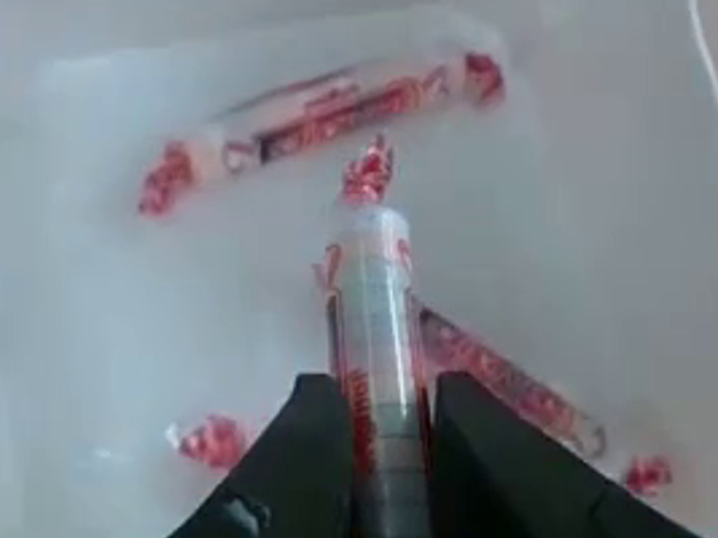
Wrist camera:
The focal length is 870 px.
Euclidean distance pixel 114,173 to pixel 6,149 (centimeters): 2.3
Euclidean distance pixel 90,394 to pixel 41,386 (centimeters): 0.9
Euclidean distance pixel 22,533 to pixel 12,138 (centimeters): 7.9
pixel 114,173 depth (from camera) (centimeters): 17.9
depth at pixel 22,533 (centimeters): 15.8
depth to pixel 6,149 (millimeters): 178
